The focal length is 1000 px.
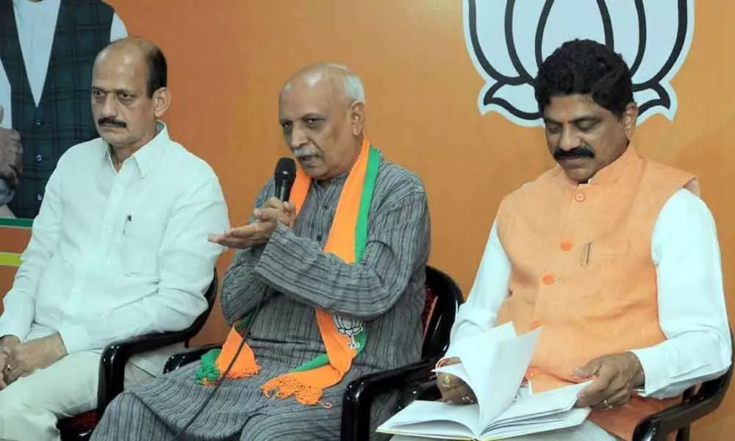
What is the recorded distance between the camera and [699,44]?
325 cm

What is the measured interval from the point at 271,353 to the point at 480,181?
42.4 inches

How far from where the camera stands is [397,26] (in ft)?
12.4

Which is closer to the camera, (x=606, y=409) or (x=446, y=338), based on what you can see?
(x=606, y=409)

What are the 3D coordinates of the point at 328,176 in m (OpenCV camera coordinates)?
(-0.12, -0.14, 3.08)

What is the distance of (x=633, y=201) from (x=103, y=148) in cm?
196

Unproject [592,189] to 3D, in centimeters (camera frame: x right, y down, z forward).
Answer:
(60, -8, 268)

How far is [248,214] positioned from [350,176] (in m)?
1.26

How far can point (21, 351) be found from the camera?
3.25 m

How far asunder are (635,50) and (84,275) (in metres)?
2.01

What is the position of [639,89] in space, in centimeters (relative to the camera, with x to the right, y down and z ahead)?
(91, -44, 334)

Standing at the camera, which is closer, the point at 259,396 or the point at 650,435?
the point at 650,435

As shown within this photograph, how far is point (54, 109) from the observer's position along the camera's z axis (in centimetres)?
464

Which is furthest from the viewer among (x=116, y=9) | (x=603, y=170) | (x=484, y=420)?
(x=116, y=9)

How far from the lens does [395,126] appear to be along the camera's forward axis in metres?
3.80

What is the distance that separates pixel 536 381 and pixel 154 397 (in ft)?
3.68

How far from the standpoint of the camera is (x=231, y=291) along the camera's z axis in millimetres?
3090

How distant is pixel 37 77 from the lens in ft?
15.3

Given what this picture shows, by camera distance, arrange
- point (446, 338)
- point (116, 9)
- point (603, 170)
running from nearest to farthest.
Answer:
point (603, 170), point (446, 338), point (116, 9)

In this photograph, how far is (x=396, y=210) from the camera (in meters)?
2.93

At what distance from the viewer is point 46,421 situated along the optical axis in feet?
10.0

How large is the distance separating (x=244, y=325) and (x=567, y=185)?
1093mm

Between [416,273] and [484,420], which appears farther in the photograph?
[416,273]
